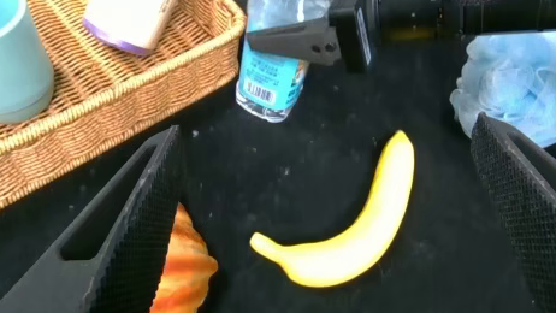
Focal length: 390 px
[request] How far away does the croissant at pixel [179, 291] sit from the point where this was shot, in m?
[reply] Around 0.259 m.
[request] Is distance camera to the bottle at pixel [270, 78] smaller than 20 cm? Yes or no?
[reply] No.
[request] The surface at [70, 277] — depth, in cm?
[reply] Around 7.5 cm.
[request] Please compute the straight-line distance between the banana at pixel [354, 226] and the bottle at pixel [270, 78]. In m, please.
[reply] Around 0.143 m.
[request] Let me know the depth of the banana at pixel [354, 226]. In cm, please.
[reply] Around 32.0 cm.
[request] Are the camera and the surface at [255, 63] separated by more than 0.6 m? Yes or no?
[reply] No.
